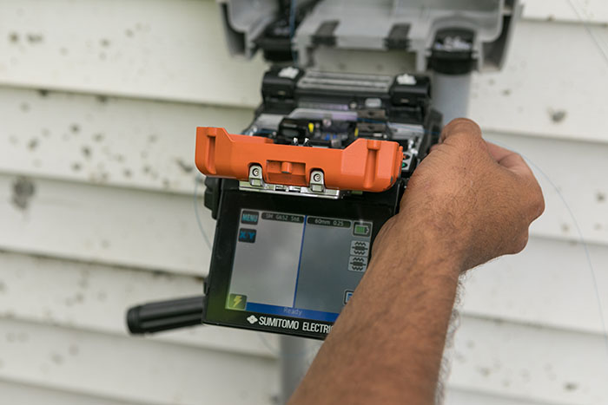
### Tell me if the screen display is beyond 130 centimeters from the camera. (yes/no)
No

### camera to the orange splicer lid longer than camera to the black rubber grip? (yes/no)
No

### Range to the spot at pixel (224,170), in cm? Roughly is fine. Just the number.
53

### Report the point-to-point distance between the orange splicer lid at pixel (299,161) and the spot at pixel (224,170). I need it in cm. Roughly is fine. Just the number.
5

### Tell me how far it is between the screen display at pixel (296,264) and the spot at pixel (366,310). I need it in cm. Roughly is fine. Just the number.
8

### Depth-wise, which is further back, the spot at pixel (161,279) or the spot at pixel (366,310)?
spot at pixel (161,279)

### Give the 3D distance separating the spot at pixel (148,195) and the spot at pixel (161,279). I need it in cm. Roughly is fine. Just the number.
10

